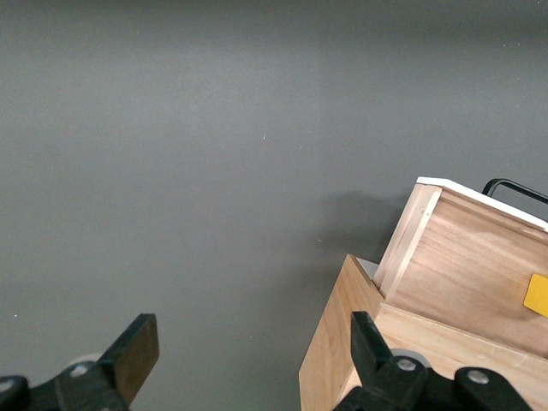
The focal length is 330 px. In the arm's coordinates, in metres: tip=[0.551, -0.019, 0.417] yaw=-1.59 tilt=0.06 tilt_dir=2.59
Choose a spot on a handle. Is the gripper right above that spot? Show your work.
Handle: pixel (490, 187)
Going straight down, the gripper lands at: (278, 210)
Offset right in the picture ≈ 0.279 m
Offset up in the picture ≈ 0.045 m
Picture right, in the arm's axes = (cos(yaw), sin(yaw)) = (cos(-1.59), sin(-1.59)) = (-0.019, -1.000)
Picture up, in the arm's axes = (-sin(yaw), cos(yaw)) = (1.000, -0.019)
Move = offset right · picture right + offset up · picture up = 0.279 · (-0.019, -1.000) + 0.045 · (1.000, -0.019) = (0.040, -0.280) m
Target = tip + move = (0.551, -0.019) + (0.040, -0.280) = (0.591, -0.299) m
Length of the move = √(0.040² + (-0.280)²) = 0.283 m
Lined up (within 0.02 m)? 0.283 ≥ 0.02, so no
